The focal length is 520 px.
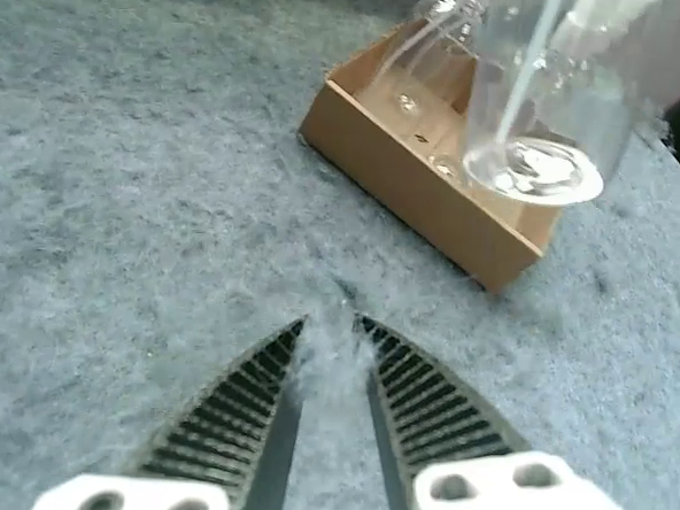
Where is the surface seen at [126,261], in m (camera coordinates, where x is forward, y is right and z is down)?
(0.215, -0.087, 0.003)

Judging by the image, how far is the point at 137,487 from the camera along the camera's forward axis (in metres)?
0.077

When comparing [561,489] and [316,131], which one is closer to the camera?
[561,489]

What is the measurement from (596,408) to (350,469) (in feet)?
0.540

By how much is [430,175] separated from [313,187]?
2.55 inches

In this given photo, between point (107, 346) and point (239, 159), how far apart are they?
0.404ft

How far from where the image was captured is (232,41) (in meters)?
0.332

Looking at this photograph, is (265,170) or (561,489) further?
(265,170)

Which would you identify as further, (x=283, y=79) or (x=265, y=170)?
(x=283, y=79)

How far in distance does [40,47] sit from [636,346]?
390 millimetres

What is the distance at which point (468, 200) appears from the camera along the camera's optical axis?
0.274m

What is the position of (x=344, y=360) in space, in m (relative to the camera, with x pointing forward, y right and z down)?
(0.114, 0.001, 0.023)

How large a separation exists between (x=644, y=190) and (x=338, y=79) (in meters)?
0.351

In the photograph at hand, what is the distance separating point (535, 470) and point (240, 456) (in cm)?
4.7

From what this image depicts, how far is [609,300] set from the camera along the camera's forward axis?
358 mm

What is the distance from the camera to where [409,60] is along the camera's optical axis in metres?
0.386

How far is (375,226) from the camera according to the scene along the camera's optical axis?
29.4 centimetres

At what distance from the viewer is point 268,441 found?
0.303 feet

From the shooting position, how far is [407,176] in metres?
0.282

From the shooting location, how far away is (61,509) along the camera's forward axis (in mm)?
73

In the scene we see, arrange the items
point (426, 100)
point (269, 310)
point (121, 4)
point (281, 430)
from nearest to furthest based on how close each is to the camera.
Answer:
1. point (281, 430)
2. point (269, 310)
3. point (121, 4)
4. point (426, 100)

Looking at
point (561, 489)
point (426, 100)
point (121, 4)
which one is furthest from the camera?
point (426, 100)

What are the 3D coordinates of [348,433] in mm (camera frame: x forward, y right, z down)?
(216, 4, 74)
